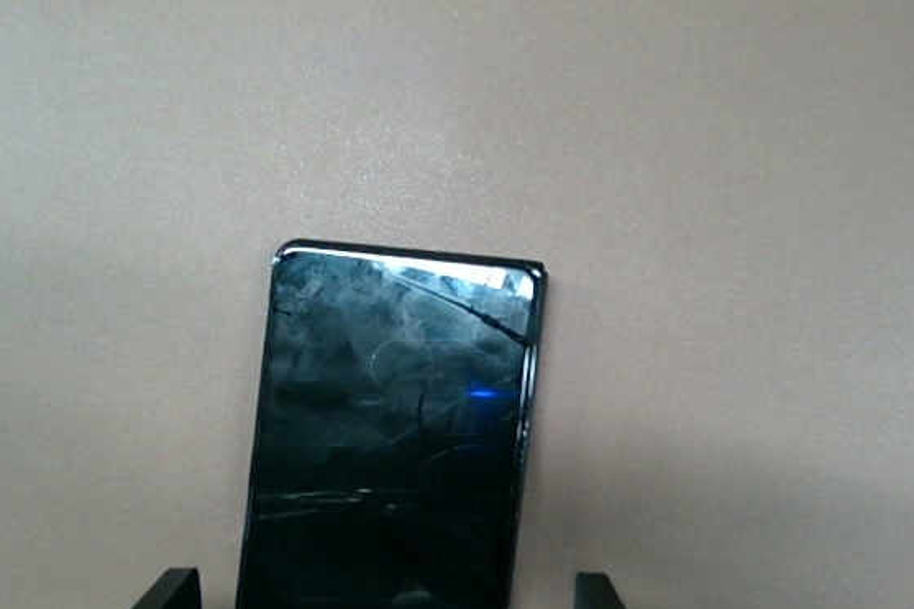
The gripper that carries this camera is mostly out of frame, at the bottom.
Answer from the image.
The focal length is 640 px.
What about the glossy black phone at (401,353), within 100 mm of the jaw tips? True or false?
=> True
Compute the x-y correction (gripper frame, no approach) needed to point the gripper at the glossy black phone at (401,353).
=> Right 2 mm, up 60 mm
